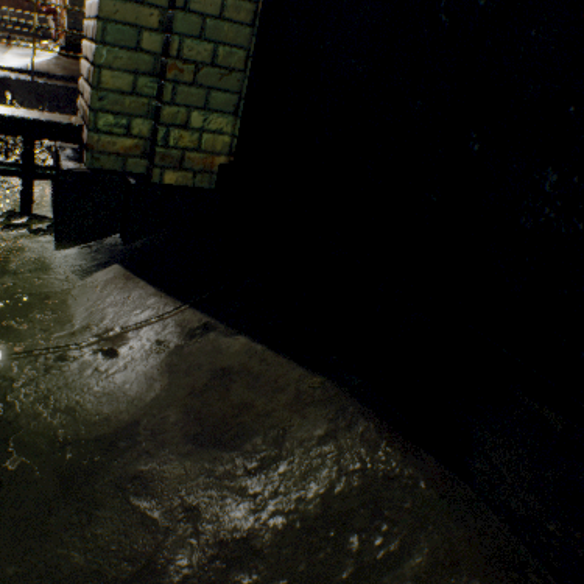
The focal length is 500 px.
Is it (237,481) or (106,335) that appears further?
(106,335)

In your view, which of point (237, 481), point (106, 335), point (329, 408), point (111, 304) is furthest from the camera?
point (111, 304)

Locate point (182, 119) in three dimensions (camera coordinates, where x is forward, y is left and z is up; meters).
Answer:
(2.13, 0.49, 0.77)

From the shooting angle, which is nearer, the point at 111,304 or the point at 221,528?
the point at 221,528

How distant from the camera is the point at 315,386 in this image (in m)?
1.29

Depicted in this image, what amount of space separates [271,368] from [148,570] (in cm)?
57

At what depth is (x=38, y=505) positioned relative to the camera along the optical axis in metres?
1.07

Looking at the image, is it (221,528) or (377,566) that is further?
(221,528)

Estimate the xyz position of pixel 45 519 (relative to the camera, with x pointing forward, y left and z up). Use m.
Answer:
(1.05, 0.53, -0.49)

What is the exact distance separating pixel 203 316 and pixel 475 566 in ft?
3.30

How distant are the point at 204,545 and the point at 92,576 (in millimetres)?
223

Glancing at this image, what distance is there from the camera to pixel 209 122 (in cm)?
219

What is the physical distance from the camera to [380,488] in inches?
41.2

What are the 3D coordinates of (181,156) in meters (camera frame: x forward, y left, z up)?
(2.20, 0.51, 0.63)

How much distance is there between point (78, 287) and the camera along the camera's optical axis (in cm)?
192

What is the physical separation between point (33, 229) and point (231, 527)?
5.84 ft

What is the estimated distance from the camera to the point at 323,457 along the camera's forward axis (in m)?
1.13

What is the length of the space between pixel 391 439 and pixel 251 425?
0.33 meters

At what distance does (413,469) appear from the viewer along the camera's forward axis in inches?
42.1

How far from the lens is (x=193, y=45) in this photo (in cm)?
200

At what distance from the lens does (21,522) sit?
1.03m

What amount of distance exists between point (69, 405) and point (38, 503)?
318 millimetres

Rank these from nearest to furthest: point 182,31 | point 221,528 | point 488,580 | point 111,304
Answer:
point 488,580, point 221,528, point 111,304, point 182,31
